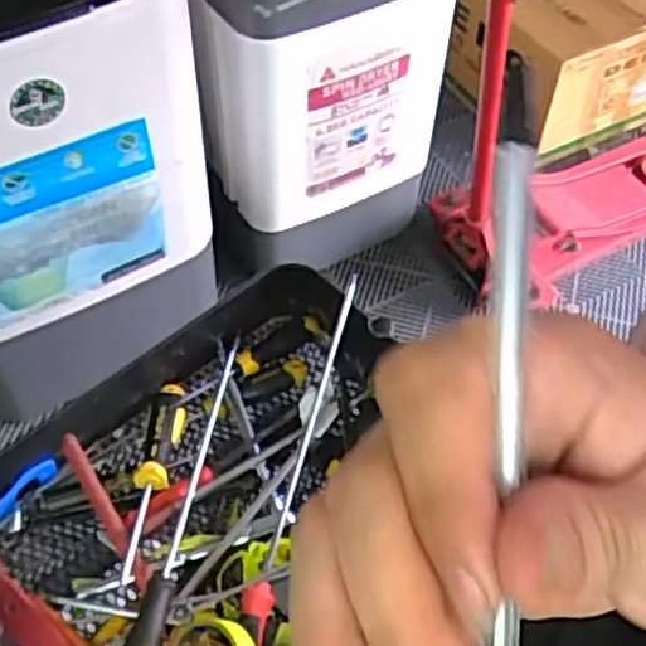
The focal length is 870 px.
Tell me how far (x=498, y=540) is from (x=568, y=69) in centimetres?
178.2

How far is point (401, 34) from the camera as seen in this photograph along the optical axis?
1365 millimetres

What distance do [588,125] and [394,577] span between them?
1899 mm

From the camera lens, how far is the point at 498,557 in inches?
6.30

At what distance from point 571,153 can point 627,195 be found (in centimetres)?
17.9

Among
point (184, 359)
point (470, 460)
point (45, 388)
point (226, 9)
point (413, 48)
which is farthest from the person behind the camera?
point (45, 388)

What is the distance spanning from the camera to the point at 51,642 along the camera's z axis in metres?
0.684

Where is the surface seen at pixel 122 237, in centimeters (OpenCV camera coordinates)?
(-30.3, -13.0, 130.8)

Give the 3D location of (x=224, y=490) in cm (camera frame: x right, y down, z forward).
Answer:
(-8.9, 15.3, 79.1)

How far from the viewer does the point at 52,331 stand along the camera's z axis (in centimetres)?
145.0

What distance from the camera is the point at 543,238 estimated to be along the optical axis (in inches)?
65.78

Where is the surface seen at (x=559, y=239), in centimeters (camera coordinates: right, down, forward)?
(46.3, -16.3, 169.7)

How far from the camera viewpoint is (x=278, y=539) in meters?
0.731

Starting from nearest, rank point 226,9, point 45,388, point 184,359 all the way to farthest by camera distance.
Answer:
point 184,359, point 226,9, point 45,388

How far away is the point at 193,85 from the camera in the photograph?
1.203 metres

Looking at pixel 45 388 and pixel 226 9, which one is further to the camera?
pixel 45 388

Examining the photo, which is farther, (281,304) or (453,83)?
(453,83)

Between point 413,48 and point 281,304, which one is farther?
point 413,48

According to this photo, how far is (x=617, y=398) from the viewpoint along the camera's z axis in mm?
188

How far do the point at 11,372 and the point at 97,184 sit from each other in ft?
1.636

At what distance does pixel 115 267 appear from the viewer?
4.444 feet

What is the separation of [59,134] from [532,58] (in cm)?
108.2

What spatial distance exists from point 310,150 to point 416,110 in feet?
0.741
